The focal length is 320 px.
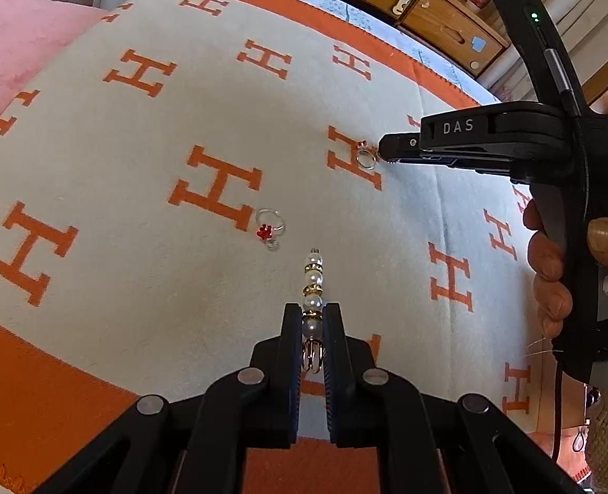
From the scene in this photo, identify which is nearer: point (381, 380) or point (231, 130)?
point (381, 380)

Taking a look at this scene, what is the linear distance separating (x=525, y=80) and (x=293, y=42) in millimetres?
976

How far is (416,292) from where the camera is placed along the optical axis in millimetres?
201

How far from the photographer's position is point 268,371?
0.083m

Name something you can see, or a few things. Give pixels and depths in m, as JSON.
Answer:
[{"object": "red flower", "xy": [264, 232], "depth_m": 0.176}, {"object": "grey blanket", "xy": [139, 297], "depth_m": 0.135}]

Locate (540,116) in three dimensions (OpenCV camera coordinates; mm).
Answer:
(99, -54, 101)

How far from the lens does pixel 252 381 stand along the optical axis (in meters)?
0.077

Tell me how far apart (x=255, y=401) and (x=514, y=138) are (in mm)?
137

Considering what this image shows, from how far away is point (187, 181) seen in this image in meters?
0.169

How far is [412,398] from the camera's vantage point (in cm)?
7.0

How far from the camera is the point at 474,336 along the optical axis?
0.680 ft

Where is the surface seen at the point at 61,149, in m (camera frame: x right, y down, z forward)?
(-0.141, -0.055, 0.143)

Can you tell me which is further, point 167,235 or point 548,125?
point 167,235

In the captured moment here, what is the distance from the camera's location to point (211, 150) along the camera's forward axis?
18.4 centimetres

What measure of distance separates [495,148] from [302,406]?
6.04 inches

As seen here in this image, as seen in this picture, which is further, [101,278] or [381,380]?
[101,278]

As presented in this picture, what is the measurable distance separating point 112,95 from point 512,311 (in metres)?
0.356

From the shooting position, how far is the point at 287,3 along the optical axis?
0.319 metres
